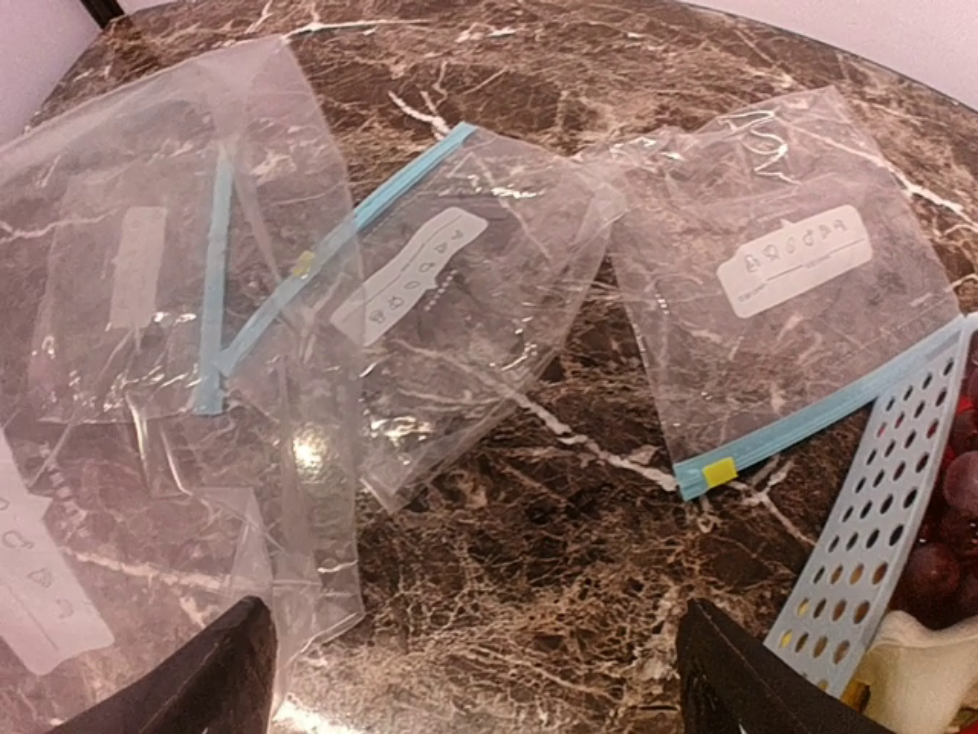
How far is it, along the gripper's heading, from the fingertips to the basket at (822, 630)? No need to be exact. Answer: Roughly 3 centimetres.
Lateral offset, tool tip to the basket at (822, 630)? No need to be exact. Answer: My estimate is 13 centimetres right.
